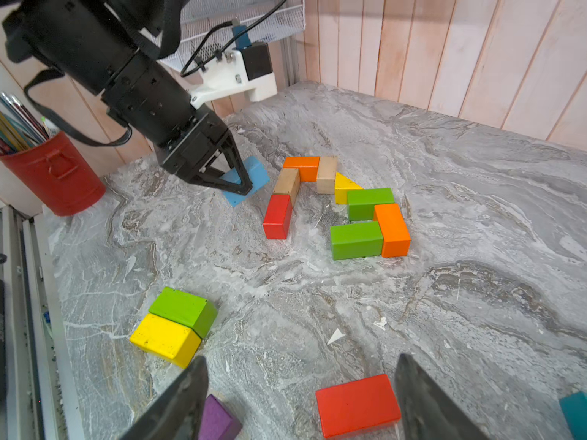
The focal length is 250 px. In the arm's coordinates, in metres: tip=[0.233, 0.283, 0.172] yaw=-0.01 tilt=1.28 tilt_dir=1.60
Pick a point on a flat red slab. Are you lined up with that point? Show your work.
Flat red slab: pixel (356, 405)
Spot straight below the gripper: (326, 439)
Gap right in the image ≈ 0.024 m
Gap up in the image ≈ 0.018 m
Image right, in the arm's axes = (cos(yaw), sin(yaw)) = (cos(-0.01), sin(-0.01)) = (1.000, -0.010)
Image up, in the arm's axes = (-sin(yaw), cos(yaw)) = (0.010, 1.000)
Move = gap right * image right + gap up * image up = 0.024 * (1.000, -0.010) + 0.018 * (0.010, 1.000) = (0.024, 0.018) m
Target = tip + move = (0.233, 0.283) + (0.024, 0.018) = (0.257, 0.301) m
Length of the move = sqrt(0.024^2 + 0.018^2) = 0.030 m
Lined up (within 0.02 m)? 0.030 >= 0.02, so no
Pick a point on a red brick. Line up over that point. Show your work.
Red brick: pixel (277, 217)
Spot straight below the gripper: (326, 439)
Gap right in the image ≈ -0.054 m
Gap up in the image ≈ 0.221 m
Image right, in the arm's axes = (cos(yaw), sin(yaw)) = (cos(-0.01), sin(-0.01)) = (1.000, -0.010)
Image up, in the arm's axes = (-sin(yaw), cos(yaw)) = (0.010, 1.000)
Move = gap right * image right + gap up * image up = -0.054 * (1.000, -0.010) + 0.221 * (0.010, 1.000) = (-0.052, 0.222) m
Target = tip + move = (0.233, 0.283) + (-0.052, 0.222) = (0.181, 0.505) m
Length of the move = sqrt((-0.052)^2 + 0.222^2) = 0.228 m
Lined up to begin with (within 0.02 m)? 0.228 >= 0.02, so no
